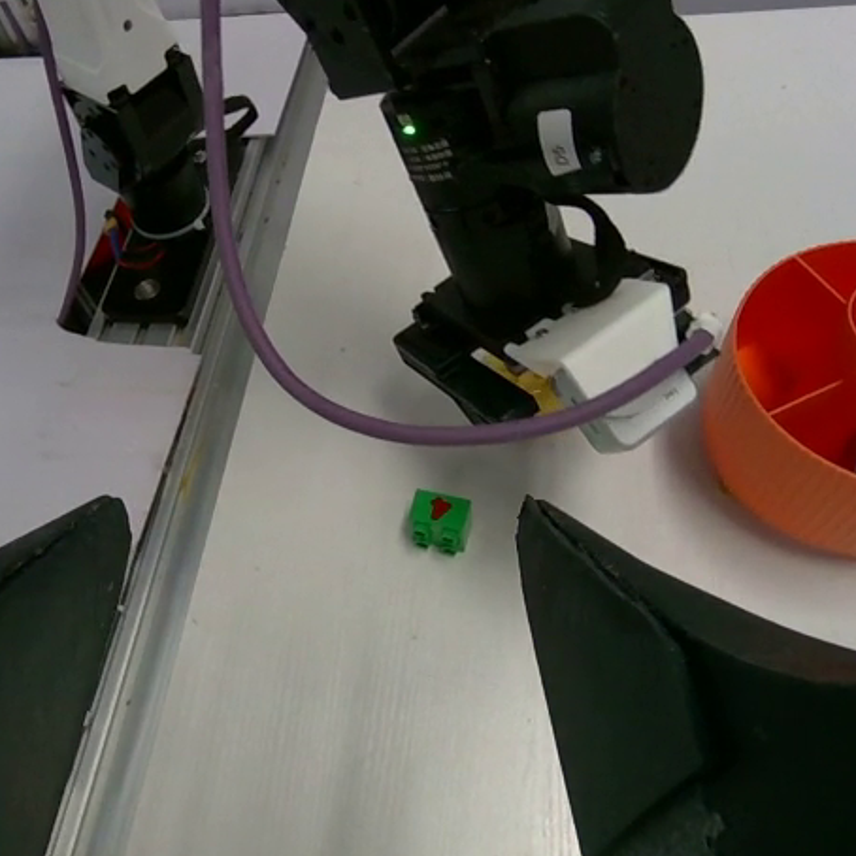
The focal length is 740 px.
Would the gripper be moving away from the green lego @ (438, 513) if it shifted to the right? no
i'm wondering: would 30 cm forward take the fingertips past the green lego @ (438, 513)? yes
